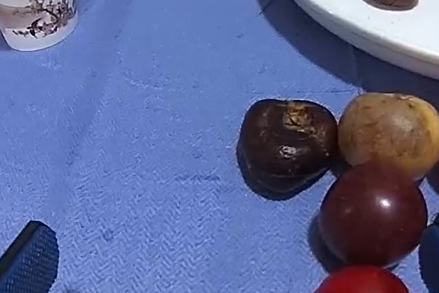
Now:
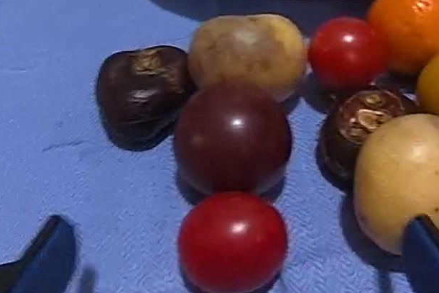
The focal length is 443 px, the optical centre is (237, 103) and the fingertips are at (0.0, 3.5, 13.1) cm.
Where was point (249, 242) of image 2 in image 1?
out of view
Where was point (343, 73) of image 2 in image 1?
out of view
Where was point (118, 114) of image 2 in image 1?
[265, 165]
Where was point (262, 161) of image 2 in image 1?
[400, 242]
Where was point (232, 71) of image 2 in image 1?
[384, 153]
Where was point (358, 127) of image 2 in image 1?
out of view
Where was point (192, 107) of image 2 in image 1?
[346, 180]
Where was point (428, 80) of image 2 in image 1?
out of view
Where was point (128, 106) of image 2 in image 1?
[278, 161]
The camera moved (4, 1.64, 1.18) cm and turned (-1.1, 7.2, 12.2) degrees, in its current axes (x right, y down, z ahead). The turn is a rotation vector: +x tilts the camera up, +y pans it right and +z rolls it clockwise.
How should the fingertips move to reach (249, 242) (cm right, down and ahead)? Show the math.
Same point in image 1: out of view, so can't triangulate
Depth ≈ 11.8 cm
Right of the camera = (x − centre x) × depth ÷ focal length = (249 − 237) × 11.8 ÷ 443 = 0.3 cm
Down from the camera = (y − centre y) × depth ÷ focal length = (242 − 103) × 11.8 ÷ 443 = 3.7 cm
Offset = (right, down, depth) − fingertips = (0.3, 3.7, 11.8) − (0.0, 3.5, 13.1) = (0.3, 0.2, -1.3) cm
Is that point where the fingertips would close? yes
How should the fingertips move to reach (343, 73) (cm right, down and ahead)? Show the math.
Same point in image 1: out of view, so can't triangulate
Depth ≈ 16.6 cm
Right of the camera = (x − centre x) × depth ÷ focal length = (343 − 237) × 16.6 ÷ 443 = 4.0 cm
Down from the camera = (y − centre y) × depth ÷ focal length = (73 − 103) × 16.6 ÷ 443 = -1.1 cm
Offset = (right, down, depth) − fingertips = (4.0, -1.1, 16.6) − (0.0, 3.5, 13.1) = (4.0, -4.6, 3.5) cm
Is that point where the fingertips would close? no
